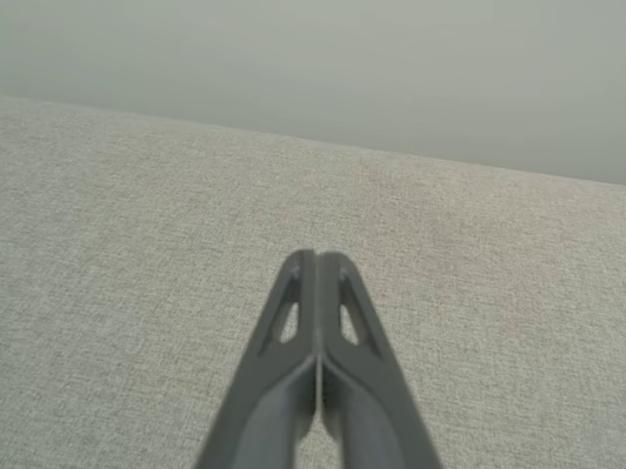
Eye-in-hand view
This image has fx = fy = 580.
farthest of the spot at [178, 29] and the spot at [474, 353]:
The spot at [178, 29]
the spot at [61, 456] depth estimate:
8.6 inches
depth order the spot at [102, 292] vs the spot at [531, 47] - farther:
The spot at [531, 47]
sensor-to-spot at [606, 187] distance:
16.2 inches
